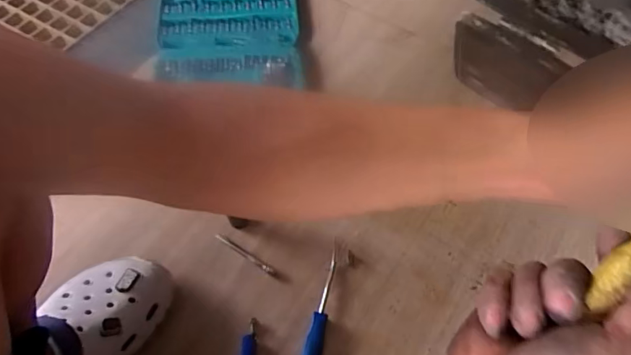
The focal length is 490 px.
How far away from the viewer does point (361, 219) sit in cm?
71.5

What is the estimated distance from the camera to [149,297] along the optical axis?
1.970 ft

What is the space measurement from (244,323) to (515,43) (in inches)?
18.01

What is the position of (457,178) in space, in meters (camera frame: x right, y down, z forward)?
(0.083, 0.001, 0.280)

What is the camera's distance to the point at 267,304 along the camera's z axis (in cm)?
63.2

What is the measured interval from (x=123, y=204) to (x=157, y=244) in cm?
8.1

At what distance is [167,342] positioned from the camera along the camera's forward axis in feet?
2.040

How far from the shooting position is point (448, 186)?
285 mm

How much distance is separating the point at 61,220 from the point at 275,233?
0.976 ft

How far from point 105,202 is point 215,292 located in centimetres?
21.5

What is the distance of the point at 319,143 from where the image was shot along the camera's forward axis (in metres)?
0.288

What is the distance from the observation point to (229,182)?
0.982 feet

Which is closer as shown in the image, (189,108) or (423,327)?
(189,108)

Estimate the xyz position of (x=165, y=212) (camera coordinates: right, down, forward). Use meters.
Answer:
(-0.211, 0.051, 0.715)

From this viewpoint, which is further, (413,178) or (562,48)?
(562,48)

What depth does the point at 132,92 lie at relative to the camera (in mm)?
283

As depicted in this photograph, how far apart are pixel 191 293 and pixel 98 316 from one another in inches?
4.61

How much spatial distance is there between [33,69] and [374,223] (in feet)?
1.685

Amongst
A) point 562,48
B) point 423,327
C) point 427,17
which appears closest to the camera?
point 562,48

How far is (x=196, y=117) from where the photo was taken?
28.7cm

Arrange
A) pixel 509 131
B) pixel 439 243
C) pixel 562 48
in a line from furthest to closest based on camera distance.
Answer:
pixel 439 243
pixel 562 48
pixel 509 131

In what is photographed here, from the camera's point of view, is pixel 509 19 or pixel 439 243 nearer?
pixel 509 19

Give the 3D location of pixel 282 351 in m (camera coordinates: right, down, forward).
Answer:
(-0.040, 0.214, 0.604)
